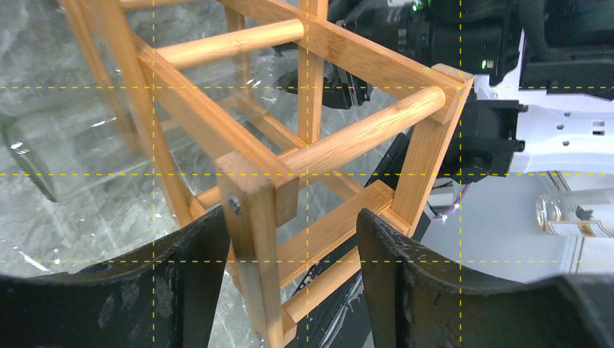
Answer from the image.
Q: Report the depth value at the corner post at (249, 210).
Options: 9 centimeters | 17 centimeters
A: 9 centimeters
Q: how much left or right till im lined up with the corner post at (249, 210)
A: left: 1 centimeter
